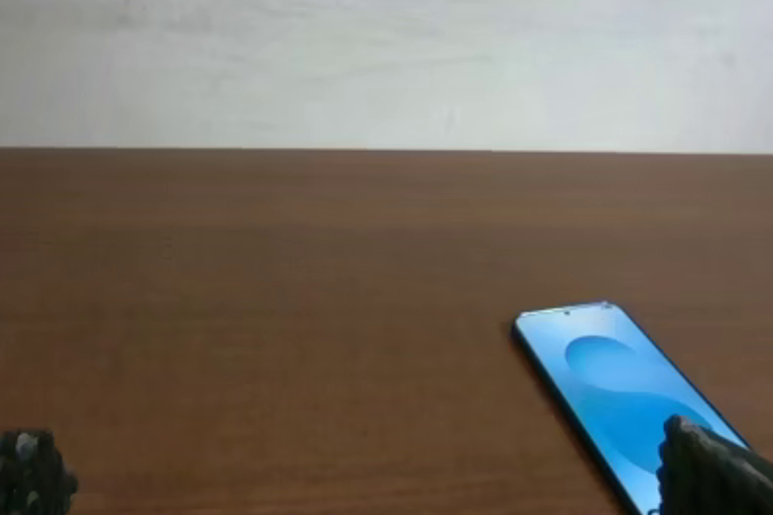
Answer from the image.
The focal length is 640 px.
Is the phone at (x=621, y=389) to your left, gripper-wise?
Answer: nope
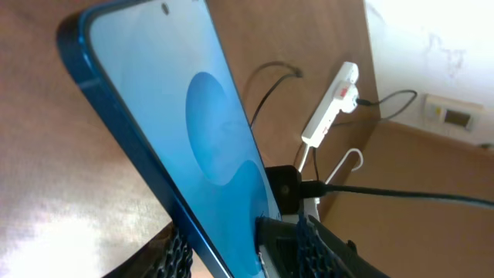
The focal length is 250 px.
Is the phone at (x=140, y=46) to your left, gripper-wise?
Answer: yep
